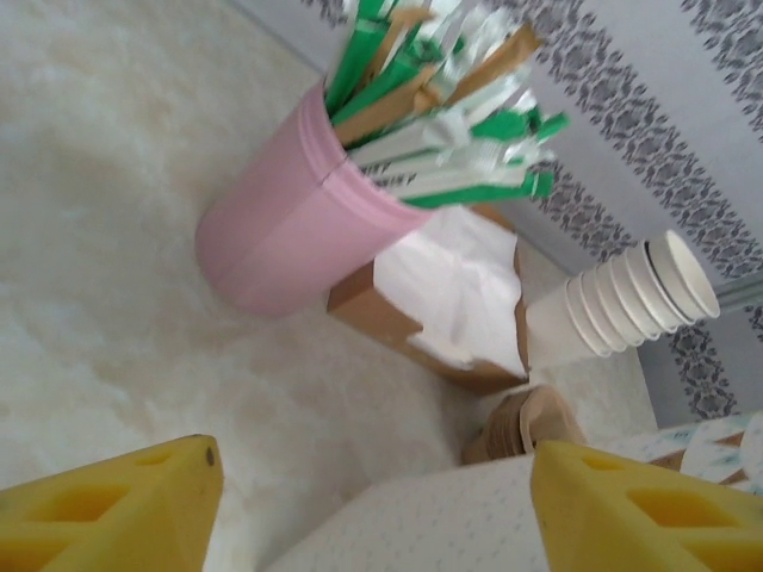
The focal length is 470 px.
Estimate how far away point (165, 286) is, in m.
0.31
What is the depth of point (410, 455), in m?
0.39
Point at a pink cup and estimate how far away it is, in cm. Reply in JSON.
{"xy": [303, 219], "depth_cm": 26.4}
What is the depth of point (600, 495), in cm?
6.9
